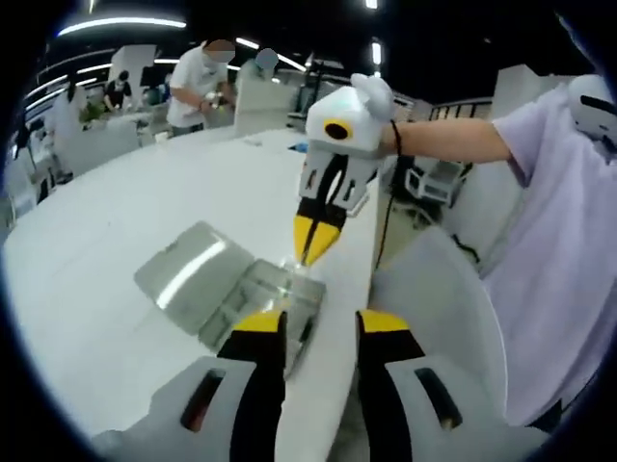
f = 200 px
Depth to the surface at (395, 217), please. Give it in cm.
239.1 cm
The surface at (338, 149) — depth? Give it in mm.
207 mm
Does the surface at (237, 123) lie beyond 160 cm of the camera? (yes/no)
no
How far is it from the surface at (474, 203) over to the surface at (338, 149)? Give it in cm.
265.8 cm
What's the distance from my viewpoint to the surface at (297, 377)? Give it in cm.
20.9 cm
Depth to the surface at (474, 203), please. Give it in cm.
200.2 cm
